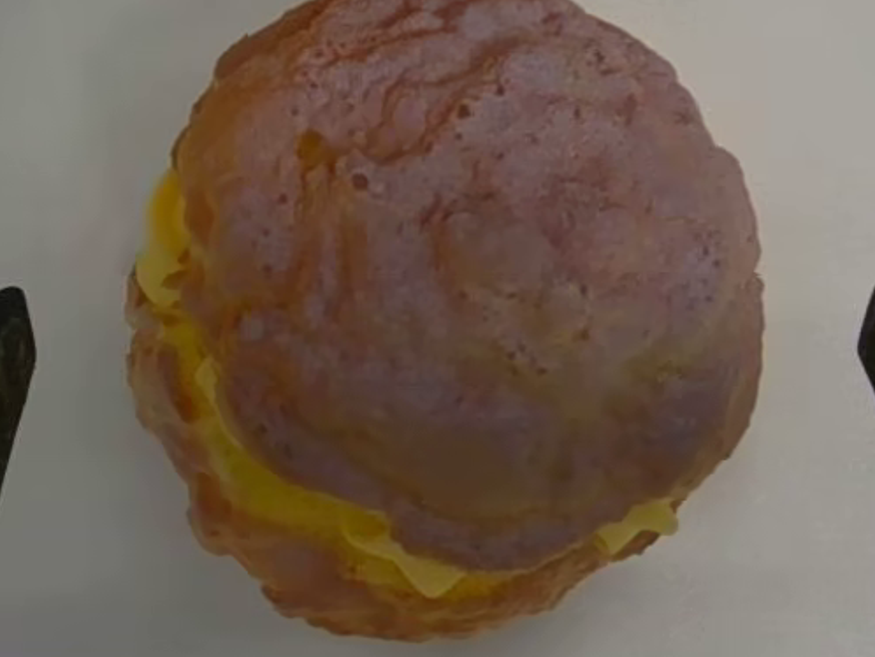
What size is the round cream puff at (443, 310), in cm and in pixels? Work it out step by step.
Actual size ≈ 7.1 cm
Edge pixels: (274, 21), (597, 571)
Apparent size = sqrt((597 - 274)^2 + (571 - 21)^2) = 638 px
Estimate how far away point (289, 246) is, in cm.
11.1
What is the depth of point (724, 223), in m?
0.112
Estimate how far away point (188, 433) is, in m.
0.133
